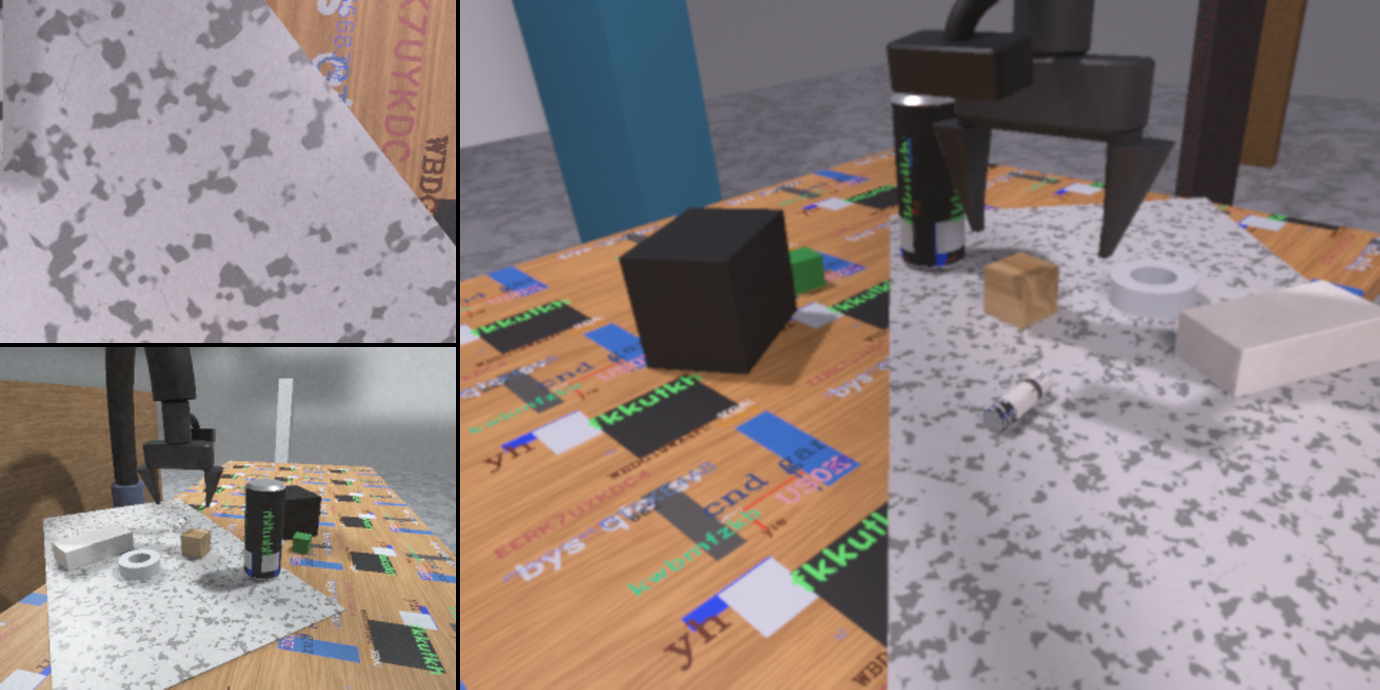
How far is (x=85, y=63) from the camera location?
0.158m

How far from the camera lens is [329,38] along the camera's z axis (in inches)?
6.73

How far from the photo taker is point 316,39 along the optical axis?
0.170m

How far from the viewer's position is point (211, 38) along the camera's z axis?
16.3 cm
